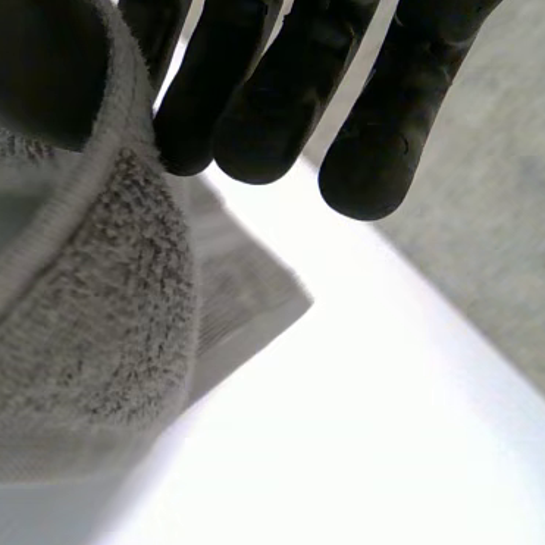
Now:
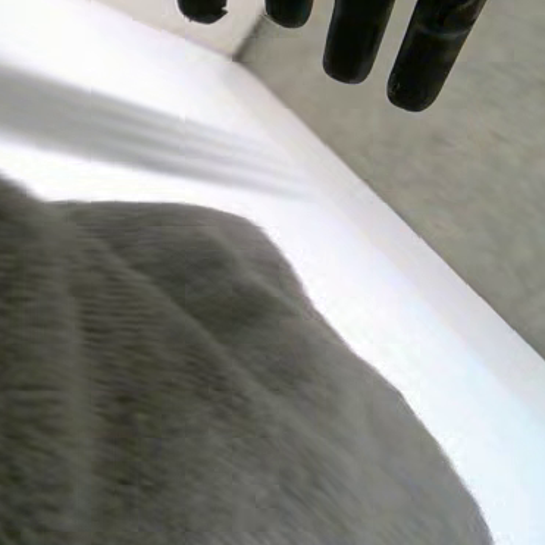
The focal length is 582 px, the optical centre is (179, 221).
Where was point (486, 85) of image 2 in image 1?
out of view
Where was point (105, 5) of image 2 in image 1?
out of view
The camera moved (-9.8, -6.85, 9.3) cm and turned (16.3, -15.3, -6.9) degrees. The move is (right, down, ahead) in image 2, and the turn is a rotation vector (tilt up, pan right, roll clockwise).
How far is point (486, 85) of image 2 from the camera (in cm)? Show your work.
Same point in image 1: out of view, so can't triangulate
Depth ≈ 66.6 cm
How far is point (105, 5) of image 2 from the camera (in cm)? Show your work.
Same point in image 1: out of view, so can't triangulate
Depth ≈ 76.3 cm
